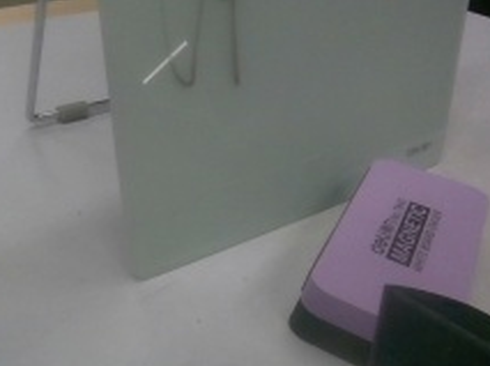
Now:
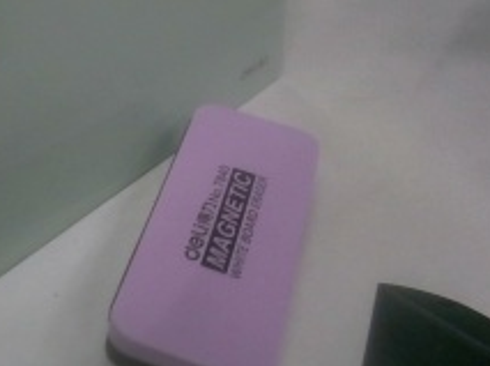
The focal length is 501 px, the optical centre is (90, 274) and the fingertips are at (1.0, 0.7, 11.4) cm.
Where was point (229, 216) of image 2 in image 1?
[409, 231]
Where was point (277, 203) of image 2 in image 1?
[451, 230]
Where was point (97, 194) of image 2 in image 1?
[282, 217]
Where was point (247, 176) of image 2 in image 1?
[422, 208]
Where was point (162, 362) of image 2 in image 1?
[351, 320]
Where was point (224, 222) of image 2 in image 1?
[404, 234]
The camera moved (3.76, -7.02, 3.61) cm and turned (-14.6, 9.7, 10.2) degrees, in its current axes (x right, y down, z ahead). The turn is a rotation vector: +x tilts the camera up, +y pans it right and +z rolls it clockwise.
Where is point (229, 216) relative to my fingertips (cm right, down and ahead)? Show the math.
Match in image 1: (409, 231)
Lens distortion: small
Without the rotation = (409, 231) rotated by (14.6, -9.7, -10.2) degrees = (294, 58)
Shift in y = 58 − 216 = -158 px
Pixels from centre = 58 − 274 = -216 px
Depth = (focal length × move down − pixels from centre × move ahead) ÷ shift = (501 × (-7.02) − (-216) × 3.61) ÷ (-158) = (-3517.02 − (-779.76)) ÷ (-158) = -2737.26 ÷ (-158) = 17.3 cm
Right of the camera = (x − centre x) × depth ÷ focal length = (229 − 90) × 17.3 ÷ 501 = 4.8 cm
Down from the camera = (y − centre y) × depth ÷ focal length = (216 − 274) × 17.3 ÷ 501 = -2.0 cm
Offset = (right, down, depth) − fingertips = (4.8, -2.0, 17.3) − (1.0, 0.7, 11.4) = (3.8, -2.7, 5.9) cm
Between the fingers? no
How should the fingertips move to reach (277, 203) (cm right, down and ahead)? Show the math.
Match in image 1: (451, 230)
Lens distortion: small
Without the rotation = (451, 230) rotated by (14.6, -9.7, -10.2) degrees = (331, 51)
Shift in y = 51 − 203 = -152 px
Pixels from centre = 51 − 274 = -223 px
Depth = (focal length × move down − pixels from centre × move ahead) ÷ shift = (501 × (-7.02) − (-223) × 3.61) ÷ (-152) = (-3517.02 − (-805.03)) ÷ (-152) = -2711.99 ÷ (-152) = 17.8 cm
Right of the camera = (x − centre x) × depth ÷ focal length = (277 − 90) × 17.8 ÷ 501 = 6.6 cm
Down from the camera = (y − centre y) × depth ÷ focal length = (203 − 274) × 17.8 ÷ 501 = -2.5 cm
Offset = (right, down, depth) − fingertips = (6.6, -2.5, 17.8) − (1.0, 0.7, 11.4) = (5.6, -3.2, 6.4) cm
Between the fingers? no
